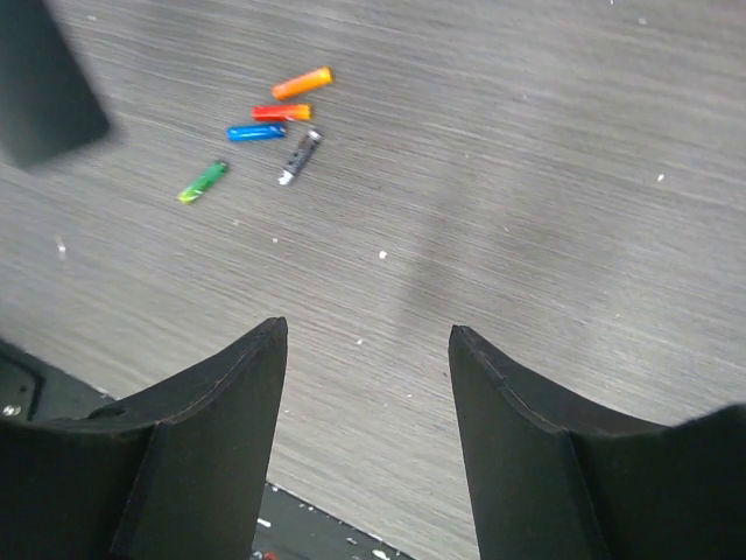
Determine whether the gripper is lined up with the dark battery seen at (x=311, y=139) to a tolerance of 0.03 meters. No
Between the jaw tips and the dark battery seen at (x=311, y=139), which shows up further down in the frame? The jaw tips are further down in the frame.
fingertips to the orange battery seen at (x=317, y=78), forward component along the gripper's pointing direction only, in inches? The orange battery seen at (x=317, y=78) is 8 inches ahead.
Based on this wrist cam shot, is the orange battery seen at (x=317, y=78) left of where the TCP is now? Yes
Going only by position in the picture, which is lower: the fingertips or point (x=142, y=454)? In the picture, point (x=142, y=454) appears lower than the fingertips.
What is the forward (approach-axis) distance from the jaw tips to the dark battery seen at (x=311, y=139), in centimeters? Looks like 19 centimeters.
